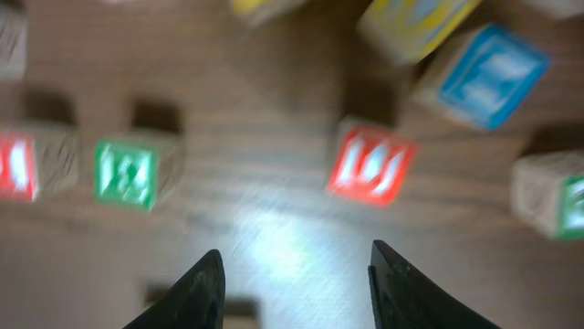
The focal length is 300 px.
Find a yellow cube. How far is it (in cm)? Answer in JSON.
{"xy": [406, 26], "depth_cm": 11.4}
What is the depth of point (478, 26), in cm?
13.9
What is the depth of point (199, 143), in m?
0.164
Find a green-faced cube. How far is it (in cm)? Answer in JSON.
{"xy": [548, 174], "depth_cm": 13.4}
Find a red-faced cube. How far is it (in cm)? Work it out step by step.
Pixel: (374, 153)
Edges: (336, 154), (405, 173)
Span in pixels = sqrt((405 - 336)**2 + (173 - 154)**2) = 72 px
Actual span ~ 3.1 cm
Depth = focal length * actual span / span in pixels = 300 * 3.1 / 72 = 12.9 cm
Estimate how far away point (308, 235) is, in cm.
17.5
